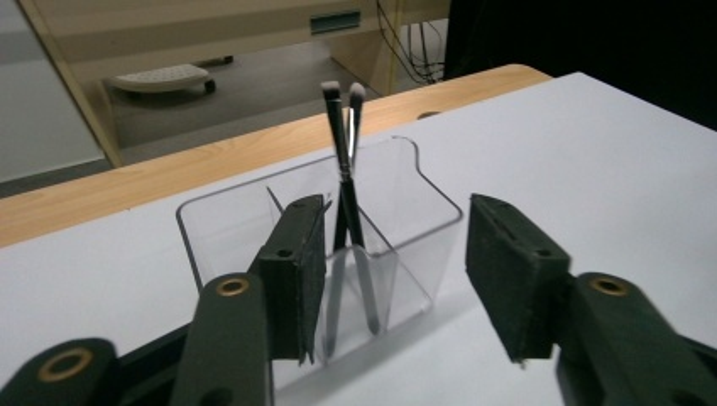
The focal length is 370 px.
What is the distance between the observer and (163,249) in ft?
0.905

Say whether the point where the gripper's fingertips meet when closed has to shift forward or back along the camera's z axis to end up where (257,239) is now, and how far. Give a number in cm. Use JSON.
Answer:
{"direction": "forward", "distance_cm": 7.5}

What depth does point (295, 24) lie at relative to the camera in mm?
1346

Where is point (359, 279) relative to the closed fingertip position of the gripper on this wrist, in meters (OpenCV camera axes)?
(-0.010, 0.028, 0.058)

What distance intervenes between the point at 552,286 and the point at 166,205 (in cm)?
31.1

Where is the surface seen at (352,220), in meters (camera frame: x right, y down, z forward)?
(-0.004, 0.009, 0.197)

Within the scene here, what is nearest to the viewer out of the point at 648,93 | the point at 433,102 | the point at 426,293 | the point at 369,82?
the point at 426,293

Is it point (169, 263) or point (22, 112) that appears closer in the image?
point (169, 263)

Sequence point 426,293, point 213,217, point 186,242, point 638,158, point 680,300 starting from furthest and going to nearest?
point 638,158 → point 680,300 → point 426,293 → point 213,217 → point 186,242

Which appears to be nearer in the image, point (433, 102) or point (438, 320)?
point (438, 320)

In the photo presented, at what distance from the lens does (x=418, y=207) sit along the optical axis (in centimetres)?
21.8

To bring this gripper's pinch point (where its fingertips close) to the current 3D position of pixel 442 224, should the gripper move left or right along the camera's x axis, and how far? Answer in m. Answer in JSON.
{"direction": "right", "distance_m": 0.036}

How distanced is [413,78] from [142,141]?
1256 millimetres

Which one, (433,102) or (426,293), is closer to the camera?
(426,293)

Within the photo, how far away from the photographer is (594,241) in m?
0.294

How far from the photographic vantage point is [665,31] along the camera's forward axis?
92.7 cm

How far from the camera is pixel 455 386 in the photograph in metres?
0.209

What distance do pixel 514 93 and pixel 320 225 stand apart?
0.464m

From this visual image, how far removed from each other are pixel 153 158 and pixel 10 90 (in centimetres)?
43.2

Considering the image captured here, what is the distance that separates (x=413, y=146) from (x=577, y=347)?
6.00 inches

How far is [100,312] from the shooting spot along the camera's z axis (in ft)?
0.779

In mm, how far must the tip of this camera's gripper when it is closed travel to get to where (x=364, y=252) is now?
48

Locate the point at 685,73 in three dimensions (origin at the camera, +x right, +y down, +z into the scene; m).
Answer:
(0.816, -0.324, 0.912)

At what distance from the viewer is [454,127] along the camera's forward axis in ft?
1.349

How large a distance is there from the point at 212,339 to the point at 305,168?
0.142 m

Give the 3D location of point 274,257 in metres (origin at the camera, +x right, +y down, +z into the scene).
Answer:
(-0.017, 0.011, 0.072)

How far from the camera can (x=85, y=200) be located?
1.112 ft
